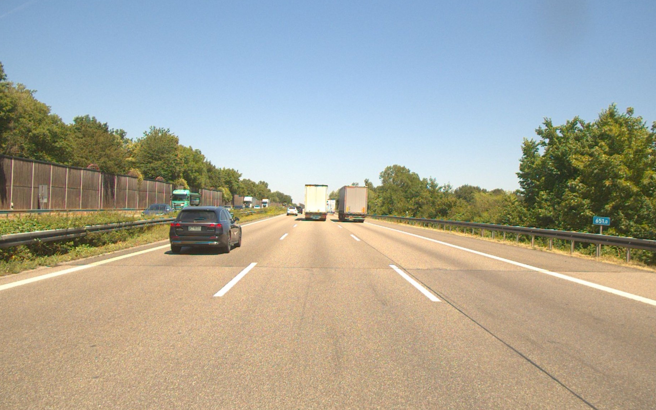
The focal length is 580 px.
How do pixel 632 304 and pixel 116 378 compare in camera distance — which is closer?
pixel 116 378

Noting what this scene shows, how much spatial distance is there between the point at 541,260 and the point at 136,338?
13.7 m

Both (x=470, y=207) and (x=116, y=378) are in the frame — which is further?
(x=470, y=207)

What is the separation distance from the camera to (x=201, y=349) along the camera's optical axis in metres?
6.20

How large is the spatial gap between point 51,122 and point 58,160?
4.20 meters

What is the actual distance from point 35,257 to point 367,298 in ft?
29.7

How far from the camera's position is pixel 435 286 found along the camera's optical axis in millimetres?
11403

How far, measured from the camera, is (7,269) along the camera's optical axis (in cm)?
1290

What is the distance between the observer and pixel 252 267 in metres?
14.2

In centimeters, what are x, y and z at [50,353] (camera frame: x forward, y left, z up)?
(601, 288, -147)

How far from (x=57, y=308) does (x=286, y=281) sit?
4.50 meters

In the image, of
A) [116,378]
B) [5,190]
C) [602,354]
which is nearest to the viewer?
[116,378]

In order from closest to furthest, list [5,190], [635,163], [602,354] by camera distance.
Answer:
[602,354], [635,163], [5,190]

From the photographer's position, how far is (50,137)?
211 ft

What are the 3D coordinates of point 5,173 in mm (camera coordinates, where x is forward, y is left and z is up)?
(52796, 29407, 2755)

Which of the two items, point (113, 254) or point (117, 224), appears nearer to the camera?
point (113, 254)

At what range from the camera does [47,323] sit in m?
7.51

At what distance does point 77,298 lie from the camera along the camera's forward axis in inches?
373

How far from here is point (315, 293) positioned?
10.4 metres

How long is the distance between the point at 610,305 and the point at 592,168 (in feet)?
68.2

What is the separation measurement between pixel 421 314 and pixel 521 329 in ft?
4.87

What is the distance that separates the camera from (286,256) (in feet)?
57.6

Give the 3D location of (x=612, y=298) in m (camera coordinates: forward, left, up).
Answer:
(10.31, -5.07, -1.58)
